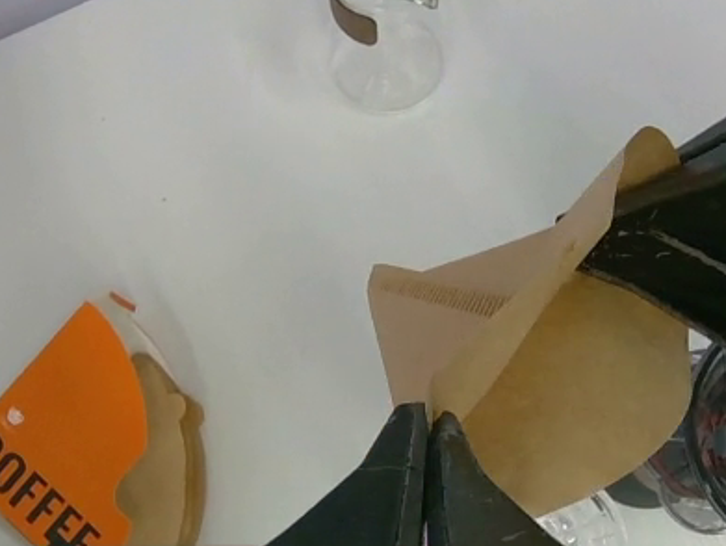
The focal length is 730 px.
depth of the point at [563, 97] ... 0.544 m
the point at [485, 41] range from camera ... 0.560 m
the point at [162, 145] vs the point at [637, 355] farther ... the point at [162, 145]
depth reading for the point at [550, 39] ... 0.557 m
the point at [173, 168] range from camera ... 0.547 m
Euclidean the point at [327, 12]–the point at [173, 168] ... 0.167 m
the point at [327, 12] distance from viewpoint ... 0.574 m
